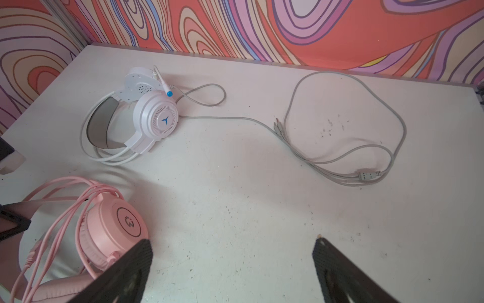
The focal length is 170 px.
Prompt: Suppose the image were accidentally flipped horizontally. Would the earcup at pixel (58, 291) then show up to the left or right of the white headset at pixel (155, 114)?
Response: right

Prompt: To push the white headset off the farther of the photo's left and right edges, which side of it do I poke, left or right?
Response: left

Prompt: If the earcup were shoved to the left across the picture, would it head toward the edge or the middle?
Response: the edge

